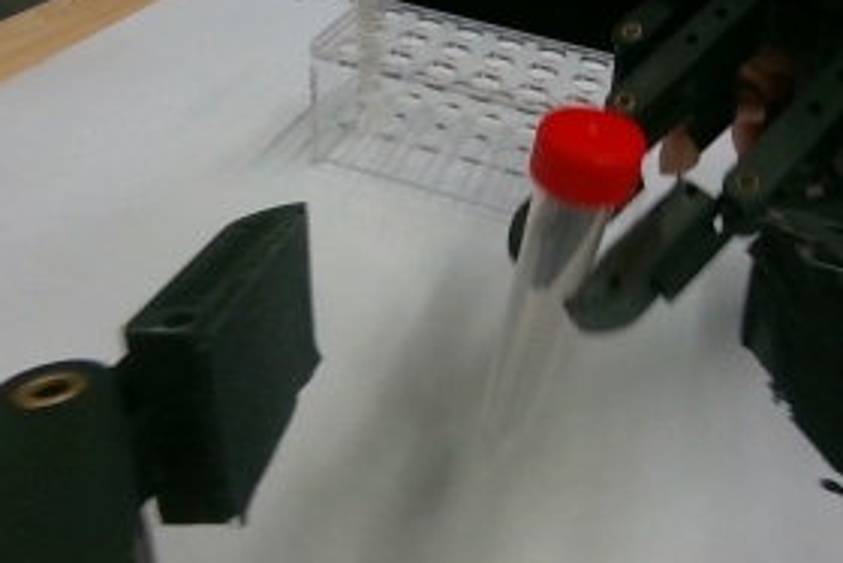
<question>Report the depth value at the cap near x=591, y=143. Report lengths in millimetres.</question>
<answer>about 120 millimetres</answer>
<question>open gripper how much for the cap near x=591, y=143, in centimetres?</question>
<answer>about 2.0 centimetres</answer>
